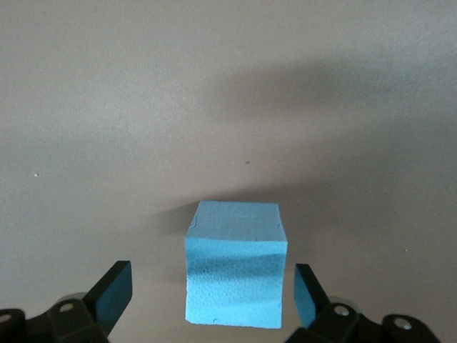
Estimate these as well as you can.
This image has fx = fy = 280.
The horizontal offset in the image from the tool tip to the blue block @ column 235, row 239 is 1.3 cm right.
